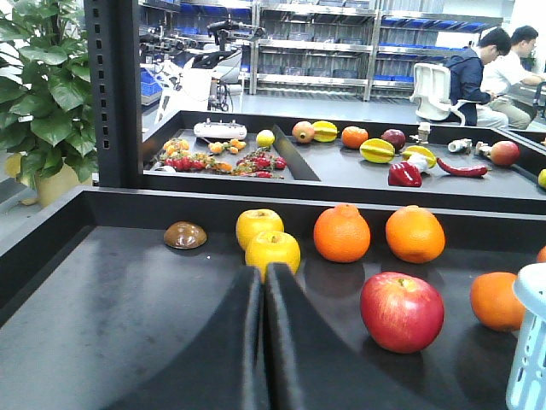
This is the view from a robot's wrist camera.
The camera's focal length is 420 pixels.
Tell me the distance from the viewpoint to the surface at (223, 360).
Approximately 7.1 cm

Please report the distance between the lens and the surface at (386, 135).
Approximately 147.1 cm

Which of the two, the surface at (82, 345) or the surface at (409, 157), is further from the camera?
The surface at (409, 157)

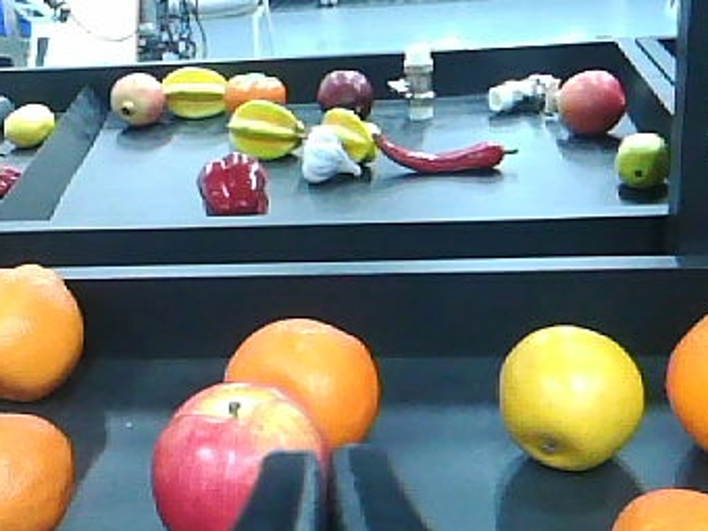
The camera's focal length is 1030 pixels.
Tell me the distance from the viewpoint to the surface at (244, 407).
Approximately 56.2 cm

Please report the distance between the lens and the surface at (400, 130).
Approximately 140.4 cm

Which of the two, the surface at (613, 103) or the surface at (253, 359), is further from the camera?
The surface at (613, 103)

